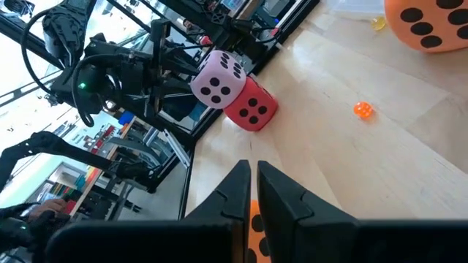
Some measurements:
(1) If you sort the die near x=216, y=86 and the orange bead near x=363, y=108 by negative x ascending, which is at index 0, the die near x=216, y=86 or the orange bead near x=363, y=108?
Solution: The orange bead
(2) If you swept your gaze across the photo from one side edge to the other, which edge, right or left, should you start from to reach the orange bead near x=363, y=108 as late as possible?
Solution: Left
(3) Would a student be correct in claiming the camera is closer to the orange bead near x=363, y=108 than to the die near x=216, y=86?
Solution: Yes
